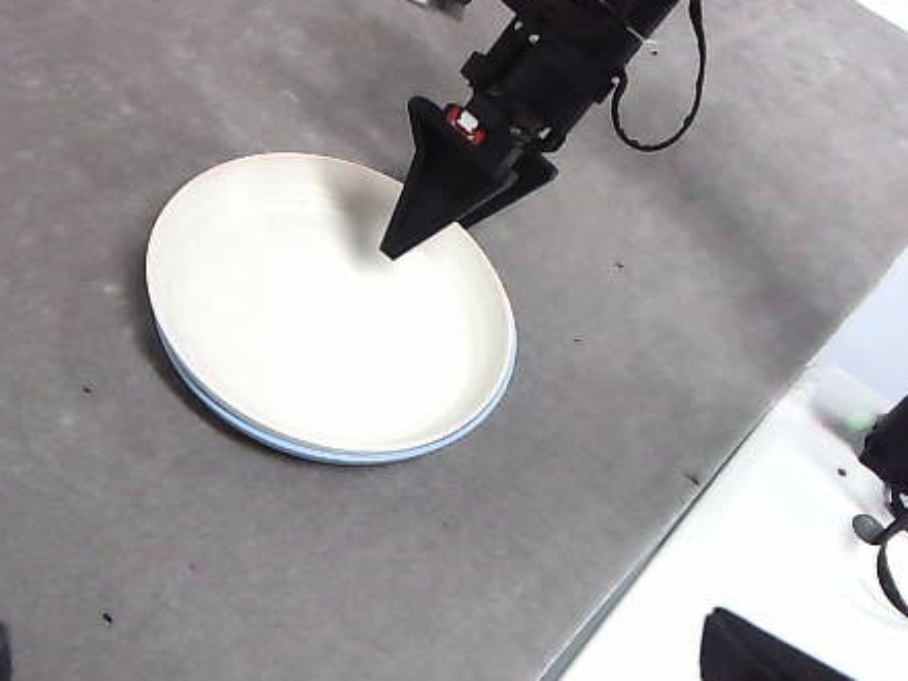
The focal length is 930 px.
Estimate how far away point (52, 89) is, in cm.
59.2
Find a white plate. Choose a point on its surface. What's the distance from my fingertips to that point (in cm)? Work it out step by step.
Where the fingertips would meet: at (366, 638), depth ≈ 12.3 cm
White plate: at (332, 350), depth ≈ 50.5 cm
Forward = object depth - fingertip depth = 50.5 - 12.3 = 38.2 cm
Right of the fingertips ≈ -1.6 cm
Down from the fingertips ≈ -6.4 cm
Distance = sqrt(forward^2 + right^2 + down^2) = sqrt(38.2^2 + (-1.6)^2 + (-6.4)^2) = 38.8 cm
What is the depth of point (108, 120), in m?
0.587
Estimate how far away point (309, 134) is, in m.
0.621
